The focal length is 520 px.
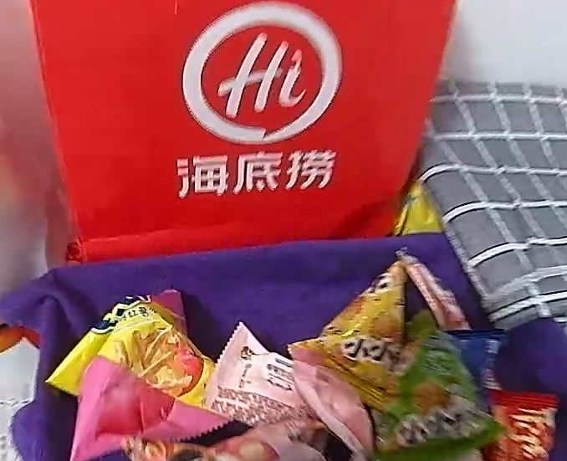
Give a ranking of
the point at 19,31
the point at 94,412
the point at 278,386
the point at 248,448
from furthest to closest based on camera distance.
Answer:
the point at 19,31, the point at 278,386, the point at 94,412, the point at 248,448

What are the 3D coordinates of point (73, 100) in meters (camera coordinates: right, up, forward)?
(-0.105, 0.071, 0.244)

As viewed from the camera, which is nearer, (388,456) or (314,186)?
(388,456)

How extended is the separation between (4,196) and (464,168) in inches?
12.73

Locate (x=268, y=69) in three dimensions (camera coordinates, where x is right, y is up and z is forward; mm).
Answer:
(-8, 86, 264)

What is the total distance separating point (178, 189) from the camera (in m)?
0.30

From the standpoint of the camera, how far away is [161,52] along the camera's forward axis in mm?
241

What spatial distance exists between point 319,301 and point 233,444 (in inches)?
6.01

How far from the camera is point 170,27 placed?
0.23 m

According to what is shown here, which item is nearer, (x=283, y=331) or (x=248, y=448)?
(x=248, y=448)

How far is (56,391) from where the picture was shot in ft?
0.80

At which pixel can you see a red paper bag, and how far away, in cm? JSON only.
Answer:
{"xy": [247, 52], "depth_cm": 25.4}

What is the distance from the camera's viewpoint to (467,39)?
1.366 feet

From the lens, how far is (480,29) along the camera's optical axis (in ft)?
1.35

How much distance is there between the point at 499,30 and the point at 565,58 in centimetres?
9.8

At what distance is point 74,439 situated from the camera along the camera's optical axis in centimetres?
21.6

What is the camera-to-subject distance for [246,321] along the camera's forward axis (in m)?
0.33

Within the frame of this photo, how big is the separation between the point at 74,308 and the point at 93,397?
0.268 feet
